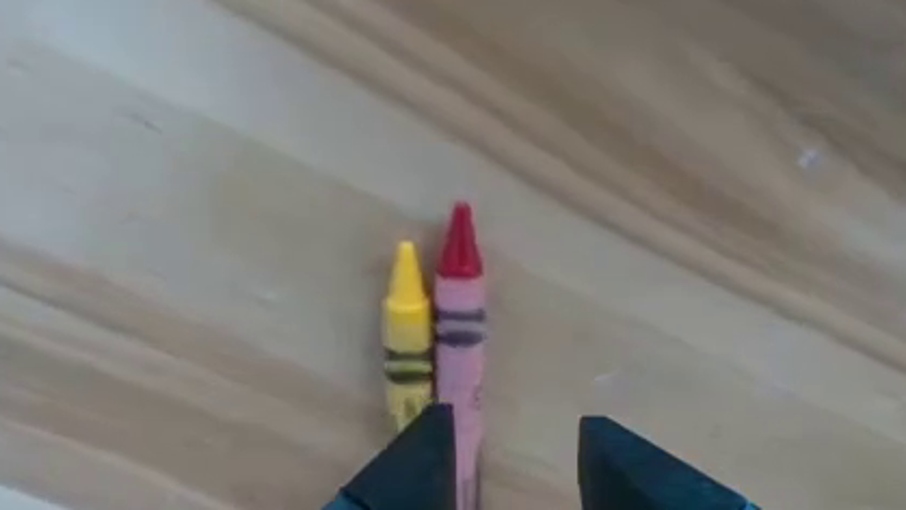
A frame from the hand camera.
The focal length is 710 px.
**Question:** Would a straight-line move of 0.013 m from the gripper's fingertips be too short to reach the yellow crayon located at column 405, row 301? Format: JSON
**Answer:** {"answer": true}

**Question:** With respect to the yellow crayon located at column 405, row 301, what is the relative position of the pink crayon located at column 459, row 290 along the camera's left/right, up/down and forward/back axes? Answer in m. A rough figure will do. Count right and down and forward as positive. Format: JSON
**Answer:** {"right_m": 0.01, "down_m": 0.00, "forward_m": 0.00}

